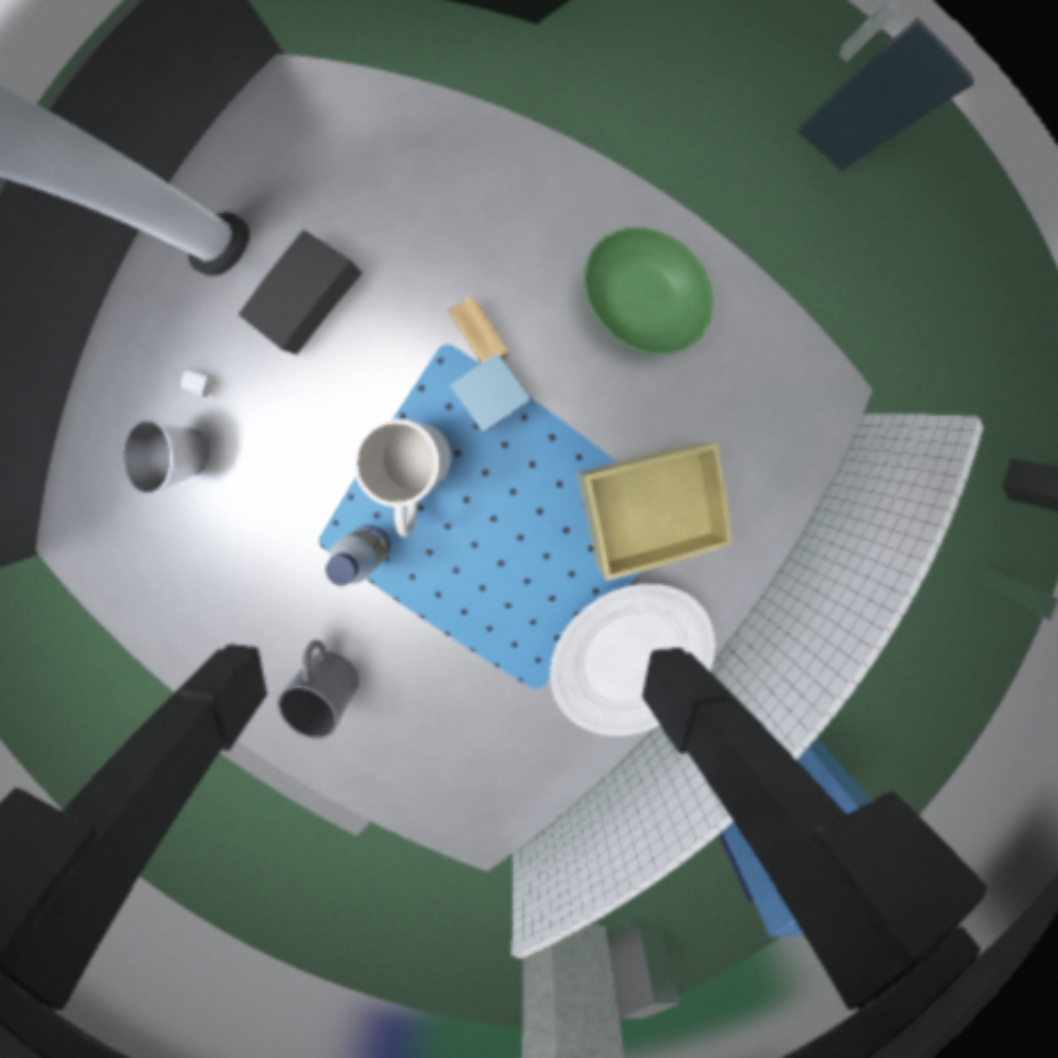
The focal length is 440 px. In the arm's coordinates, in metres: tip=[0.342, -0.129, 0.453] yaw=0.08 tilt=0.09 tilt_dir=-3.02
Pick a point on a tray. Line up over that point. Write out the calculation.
Tray: at (655, 509)
Going straight down, the gripper lands at: (489, 489)
Offset right in the picture: about 0.187 m
Offset up in the picture: about -0.016 m
Picture right, in the arm's axes = (cos(yaw), sin(yaw)) = (cos(0.08), sin(0.08)) = (0.997, 0.080)
Picture up, in the arm's axes = (-sin(yaw), cos(yaw)) = (-0.080, 0.997)
Move = offset right * picture right + offset up * picture up = 0.187 * (0.997, 0.080) + (-0.016) * (-0.080, 0.997) = (0.188, -0.001) m
New position = tip + move = (0.342, -0.129) + (0.188, -0.001) = (0.530, -0.130) m
Distance to move = sqrt(0.188^2 + (-0.001)^2) = 0.188 m
Already lined up (within 0.02 m)? 0.188 >= 0.02, so no
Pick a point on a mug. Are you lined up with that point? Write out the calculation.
Mug: at (400, 466)
Going straight down, the gripper lands at: (489, 489)
Offset right in the picture: about -0.097 m
Offset up in the picture: about 0.023 m
Picture right, in the arm's axes = (cos(yaw), sin(yaw)) = (cos(0.08), sin(0.08)) = (0.997, 0.080)
Picture up, in the arm's axes = (-sin(yaw), cos(yaw)) = (-0.080, 0.997)
Move = offset right * picture right + offset up * picture up = -0.097 * (0.997, 0.080) + 0.023 * (-0.080, 0.997) = (-0.099, 0.015) m
New position = tip + move = (0.342, -0.129) + (-0.099, 0.015) = (0.243, -0.114) m
Distance to move = sqrt((-0.099)^2 + 0.015^2) = 0.100 m
Lined up (within 0.02 m)? 0.100 >= 0.02, so no
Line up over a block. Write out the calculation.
Block: at (491, 393)
Going straight down, the gripper lands at: (489, 489)
Offset right in the picture: about 0.001 m
Offset up in the picture: about 0.097 m
Picture right, in the arm's axes = (cos(yaw), sin(yaw)) = (cos(0.08), sin(0.08)) = (0.997, 0.080)
Picture up, in the arm's axes = (-sin(yaw), cos(yaw)) = (-0.080, 0.997)
Move = offset right * picture right + offset up * picture up = 0.001 * (0.997, 0.080) + 0.097 * (-0.080, 0.997) = (-0.007, 0.097) m
New position = tip + move = (0.342, -0.129) + (-0.007, 0.097) = (0.335, -0.032) m
Distance to move = sqrt((-0.007)^2 + 0.097^2) = 0.097 m
Already lined up (within 0.02 m)? 0.097 >= 0.02, so no
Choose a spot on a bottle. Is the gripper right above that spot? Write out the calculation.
Bottle: at (357, 555)
Going straight down, the gripper lands at: (489, 489)
Offset right in the picture: about -0.122 m
Offset up in the picture: about -0.056 m
Picture right, in the arm's axes = (cos(yaw), sin(yaw)) = (cos(0.08), sin(0.08)) = (0.997, 0.080)
Picture up, in the arm's axes = (-sin(yaw), cos(yaw)) = (-0.080, 0.997)
Move = offset right * picture right + offset up * picture up = -0.122 * (0.997, 0.080) + (-0.056) * (-0.080, 0.997) = (-0.117, -0.066) m
New position = tip + move = (0.342, -0.129) + (-0.117, -0.066) = (0.225, -0.195) m
Distance to move = sqrt((-0.117)^2 + (-0.066)^2) = 0.134 m
Lined up (within 0.02 m)? 0.134 >= 0.02, so no
